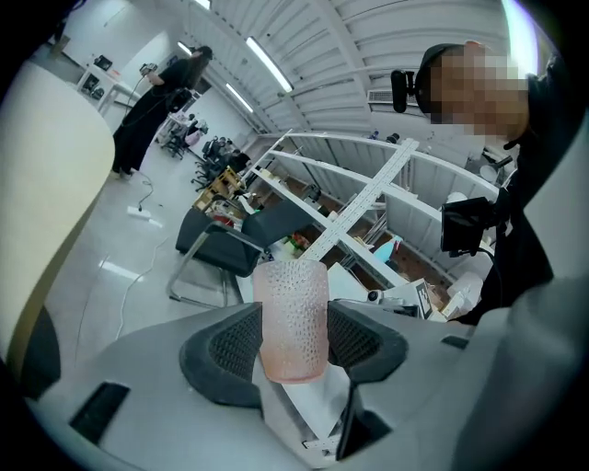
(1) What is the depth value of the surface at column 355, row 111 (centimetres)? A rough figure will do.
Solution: 182
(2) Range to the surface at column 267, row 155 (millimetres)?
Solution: 2166
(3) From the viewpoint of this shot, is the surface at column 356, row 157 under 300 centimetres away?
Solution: Yes.
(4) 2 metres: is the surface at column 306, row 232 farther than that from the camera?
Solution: No.
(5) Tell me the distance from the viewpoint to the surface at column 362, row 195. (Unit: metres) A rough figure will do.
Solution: 0.86
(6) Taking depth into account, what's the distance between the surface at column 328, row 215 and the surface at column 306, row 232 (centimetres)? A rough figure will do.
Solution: 63
